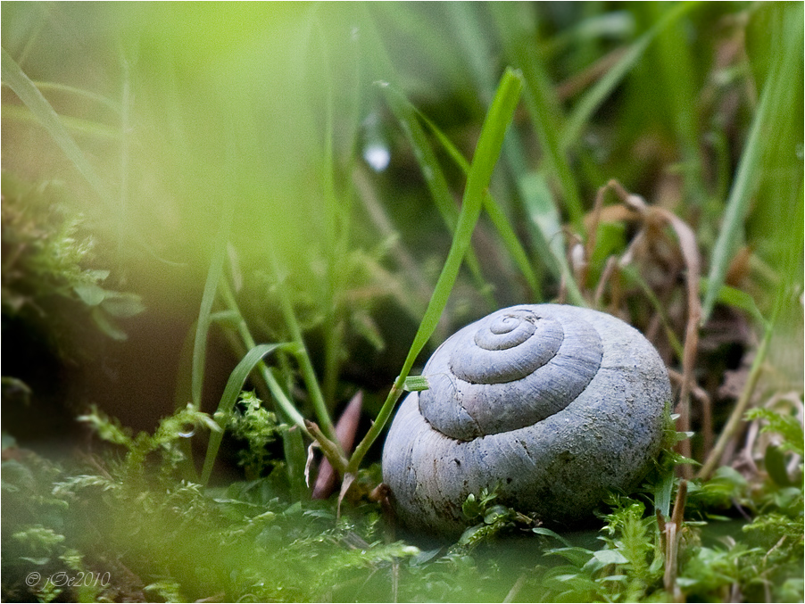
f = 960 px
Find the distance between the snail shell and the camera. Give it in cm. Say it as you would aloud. Six centimetres.
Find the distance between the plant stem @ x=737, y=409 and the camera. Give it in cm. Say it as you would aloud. Eight centimetres.
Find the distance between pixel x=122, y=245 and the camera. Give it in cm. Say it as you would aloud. Eight centimetres.
